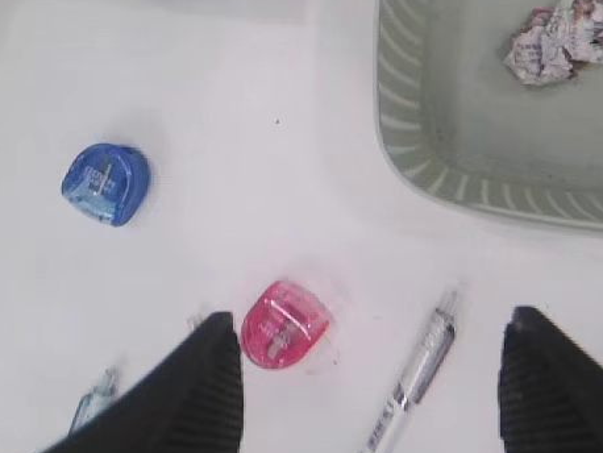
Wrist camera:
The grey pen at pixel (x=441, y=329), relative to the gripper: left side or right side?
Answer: right
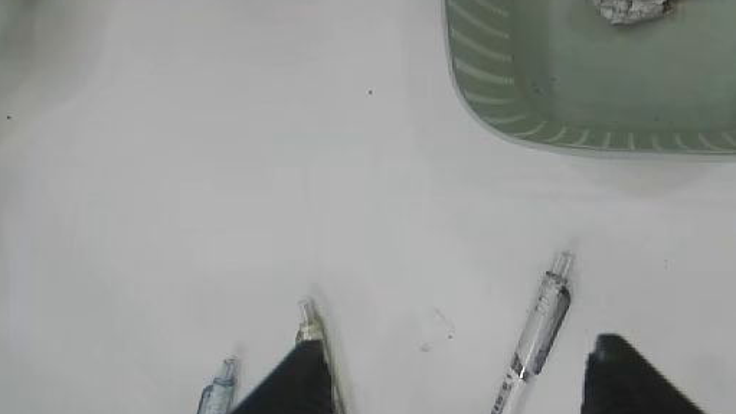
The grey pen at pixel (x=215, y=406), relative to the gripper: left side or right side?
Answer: left
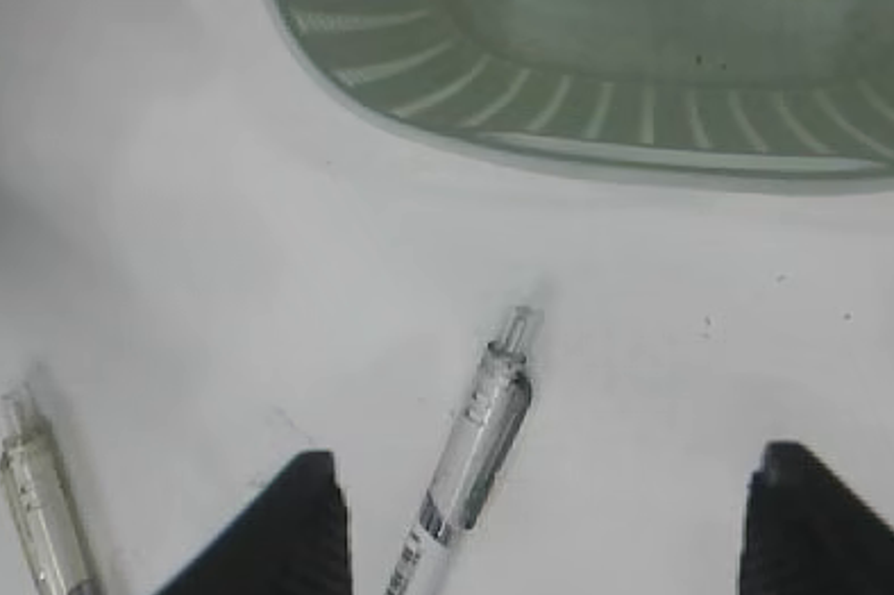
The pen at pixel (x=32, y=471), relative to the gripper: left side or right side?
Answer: left
